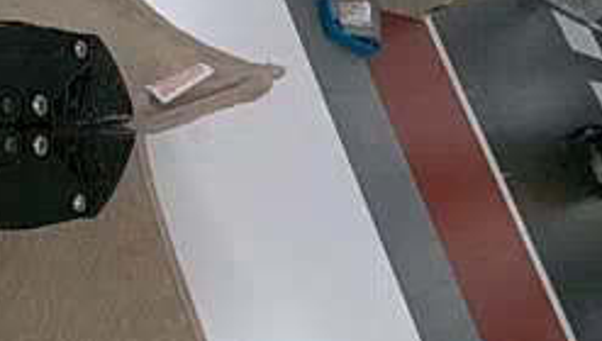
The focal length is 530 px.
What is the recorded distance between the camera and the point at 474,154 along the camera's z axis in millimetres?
2921

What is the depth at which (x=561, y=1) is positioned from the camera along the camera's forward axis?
6.50 meters

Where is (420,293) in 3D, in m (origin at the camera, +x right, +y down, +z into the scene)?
(0.448, 0.457, 2.022)

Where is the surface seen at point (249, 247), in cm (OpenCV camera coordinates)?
(-4.1, 6.1, 43.2)

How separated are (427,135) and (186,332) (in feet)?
7.81

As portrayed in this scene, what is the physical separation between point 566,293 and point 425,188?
137.6 cm

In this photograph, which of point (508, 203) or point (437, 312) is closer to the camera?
point (437, 312)

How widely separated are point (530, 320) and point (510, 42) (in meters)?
2.52

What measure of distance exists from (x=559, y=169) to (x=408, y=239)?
2334 mm

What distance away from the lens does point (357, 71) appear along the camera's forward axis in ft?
7.52

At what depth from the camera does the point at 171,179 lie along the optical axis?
0.41 metres

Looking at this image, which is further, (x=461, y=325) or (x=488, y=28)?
(x=488, y=28)

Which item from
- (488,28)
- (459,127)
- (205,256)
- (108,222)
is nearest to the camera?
(108,222)

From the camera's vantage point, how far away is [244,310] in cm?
40.8

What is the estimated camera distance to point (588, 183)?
425.7cm

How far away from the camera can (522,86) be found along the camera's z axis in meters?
4.06

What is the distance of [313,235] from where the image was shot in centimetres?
48.5

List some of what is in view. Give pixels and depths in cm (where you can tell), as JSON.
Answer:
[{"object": "towel", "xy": [30, 317], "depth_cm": 30.6}, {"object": "tag", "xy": [181, 84]}]
